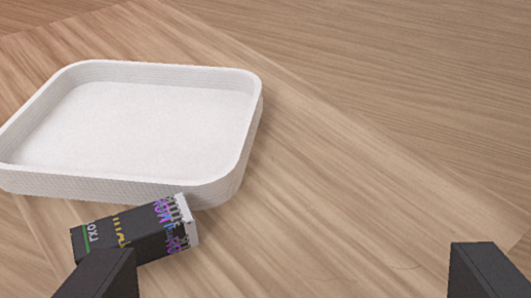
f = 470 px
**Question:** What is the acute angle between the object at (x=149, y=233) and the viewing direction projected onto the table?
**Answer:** 67°

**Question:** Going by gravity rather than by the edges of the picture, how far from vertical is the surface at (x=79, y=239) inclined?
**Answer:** 90°

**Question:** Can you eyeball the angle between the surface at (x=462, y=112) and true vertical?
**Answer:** 90°

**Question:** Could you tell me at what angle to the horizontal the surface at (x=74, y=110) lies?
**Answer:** 0°

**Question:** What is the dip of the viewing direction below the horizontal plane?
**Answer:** 40°

